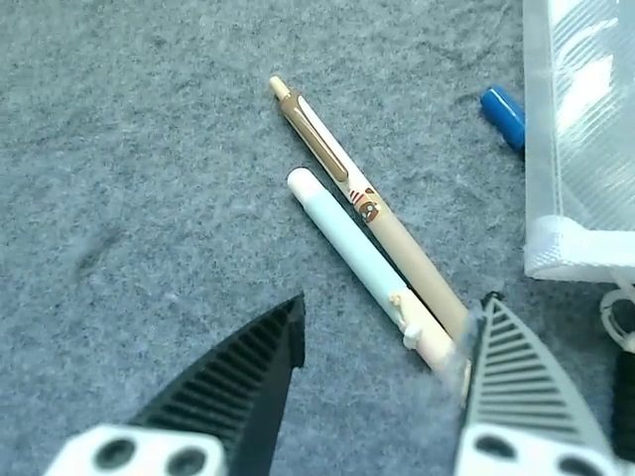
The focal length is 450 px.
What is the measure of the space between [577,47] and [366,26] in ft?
0.278

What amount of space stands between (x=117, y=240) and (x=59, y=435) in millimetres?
83

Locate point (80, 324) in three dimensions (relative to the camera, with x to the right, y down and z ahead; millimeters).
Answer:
(-101, 37, 193)

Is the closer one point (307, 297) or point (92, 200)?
point (307, 297)

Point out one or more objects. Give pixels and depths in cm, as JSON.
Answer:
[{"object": "beige pen", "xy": [346, 189], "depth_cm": 17.3}, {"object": "pale blue pen", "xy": [346, 241], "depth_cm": 16.8}]

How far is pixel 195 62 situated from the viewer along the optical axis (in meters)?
0.209

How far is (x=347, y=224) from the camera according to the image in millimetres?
170

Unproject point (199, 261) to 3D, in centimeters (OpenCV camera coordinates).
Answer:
(-4.9, 1.0, 18.8)

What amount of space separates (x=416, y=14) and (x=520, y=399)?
166mm

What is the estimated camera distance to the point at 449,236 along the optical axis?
0.170 meters

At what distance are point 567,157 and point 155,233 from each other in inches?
6.60

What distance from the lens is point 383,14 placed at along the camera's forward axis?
19.5 cm

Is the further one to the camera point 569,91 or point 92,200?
point 92,200

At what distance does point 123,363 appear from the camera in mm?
185

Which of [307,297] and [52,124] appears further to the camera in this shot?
[52,124]

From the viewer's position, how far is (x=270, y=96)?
0.648ft

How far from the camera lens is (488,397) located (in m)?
0.083

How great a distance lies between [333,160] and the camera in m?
0.172
